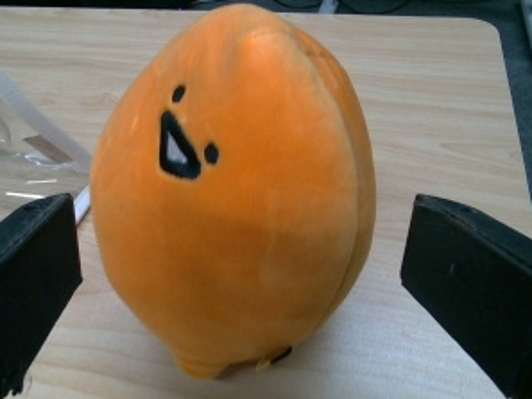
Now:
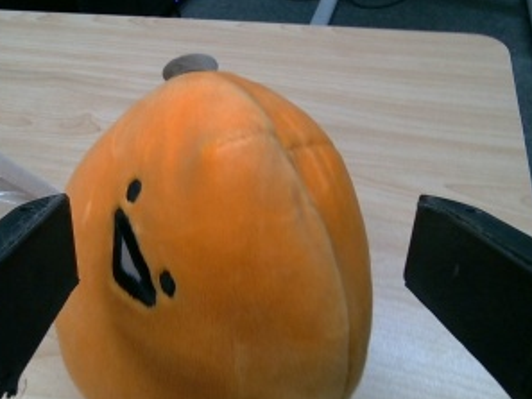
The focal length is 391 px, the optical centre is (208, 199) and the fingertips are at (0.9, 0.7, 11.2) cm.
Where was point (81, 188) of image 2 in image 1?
[126, 110]
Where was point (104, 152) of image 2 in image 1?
[148, 77]
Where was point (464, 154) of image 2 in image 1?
[458, 119]
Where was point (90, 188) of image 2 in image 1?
[135, 107]
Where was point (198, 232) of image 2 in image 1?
[237, 101]
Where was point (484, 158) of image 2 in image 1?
[476, 121]
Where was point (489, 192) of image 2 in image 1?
[481, 149]
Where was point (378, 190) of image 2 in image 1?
[380, 150]
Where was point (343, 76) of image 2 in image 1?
[344, 55]
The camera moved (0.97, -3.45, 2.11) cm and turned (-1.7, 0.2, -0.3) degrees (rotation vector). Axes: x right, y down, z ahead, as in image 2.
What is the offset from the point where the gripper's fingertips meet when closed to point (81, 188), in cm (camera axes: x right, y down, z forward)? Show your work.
In image 1: (126, 110)
Lens distortion: small
Without the rotation = (126, 110) rotated by (1.7, -0.2, 0.3) degrees = (124, 97)
Shift in y = 97 - 188 = -91 px
Pixels from centre = 97 - 199 = -102 px
Depth = (focal length * move down - pixels from centre * move ahead) / shift = (391 * (-3.45) - (-102) * 2.11) / (-91) = (-1348.95 - (-215.22)) / (-91) = -1133.73 / (-91) = 12.5 cm
Right of the camera = (x - centre x) * depth / focal length = (81 - 208) * 12.5 / 391 = -4.1 cm
Down from the camera = (y - centre y) * depth / focal length = (188 - 199) * 12.5 / 391 = -0.4 cm
From the fingertips = (right, down, depth) - fingertips = (-4.1, -0.4, 12.5) - (0.9, 0.7, 11.2) = (-5.0, -1.1, 1.3) cm
Would closing now pinch that exact spot? no
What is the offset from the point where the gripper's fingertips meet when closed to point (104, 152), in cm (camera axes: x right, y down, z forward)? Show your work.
In image 1: (148, 77)
Lens distortion: small
Without the rotation = (148, 77) rotated by (1.7, -0.2, 0.3) degrees = (147, 64)
Shift in y = 64 - 152 = -88 px
Pixels from centre = 64 - 199 = -135 px
Depth = (focal length * move down - pixels from centre * move ahead) / shift = (391 * (-3.45) - (-135) * 2.11) / (-88) = (-1348.95 - (-284.85)) / (-88) = -1064.1 / (-88) = 12.1 cm
Right of the camera = (x - centre x) * depth / focal length = (104 - 208) * 12.1 / 391 = -3.2 cm
Down from the camera = (y - centre y) * depth / focal length = (152 - 199) * 12.1 / 391 = -1.5 cm
From the fingertips = (right, down, depth) - fingertips = (-3.2, -1.5, 12.1) - (0.9, 0.7, 11.2) = (-4.1, -2.2, 0.9) cm
Would closing now pinch that exact spot? maybe
